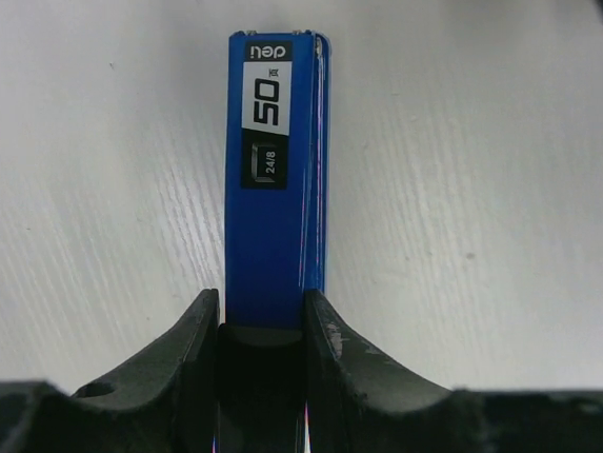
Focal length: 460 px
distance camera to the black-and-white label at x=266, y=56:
11.8 centimeters
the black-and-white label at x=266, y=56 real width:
1.2 centimeters
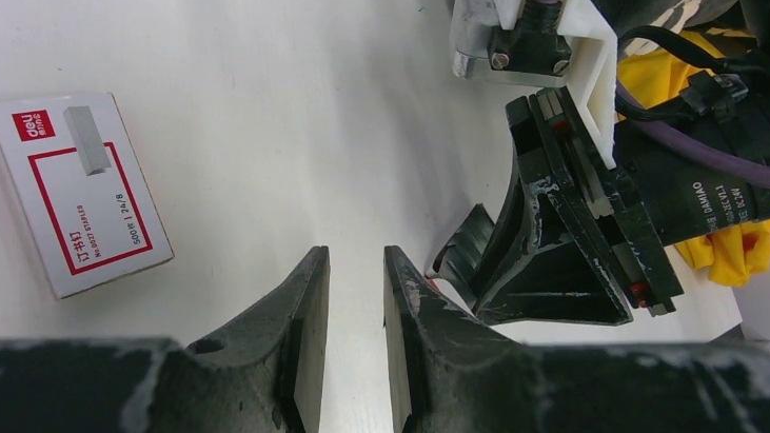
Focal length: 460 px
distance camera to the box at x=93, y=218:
15.6 centimeters
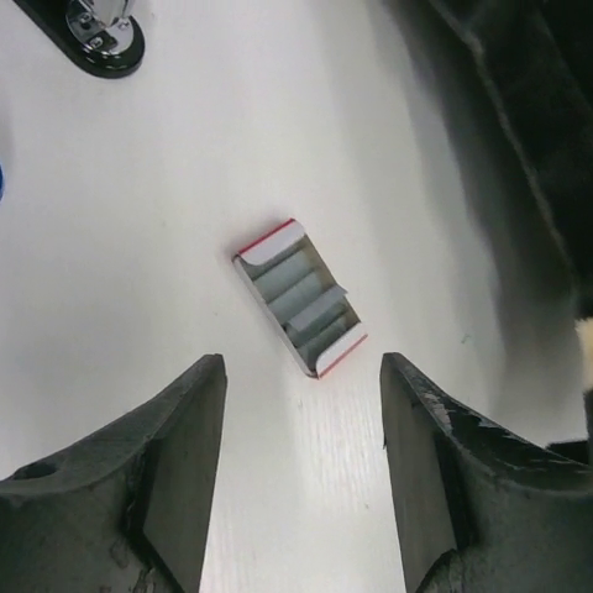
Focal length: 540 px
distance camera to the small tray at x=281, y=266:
26.1 centimeters
